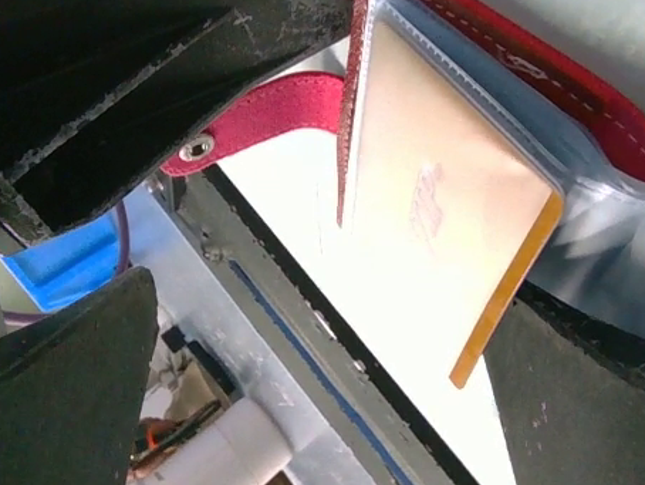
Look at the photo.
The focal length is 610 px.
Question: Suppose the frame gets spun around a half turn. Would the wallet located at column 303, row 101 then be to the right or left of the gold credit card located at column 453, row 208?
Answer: Right.

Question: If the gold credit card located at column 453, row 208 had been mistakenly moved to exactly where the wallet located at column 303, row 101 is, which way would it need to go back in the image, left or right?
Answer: Right.

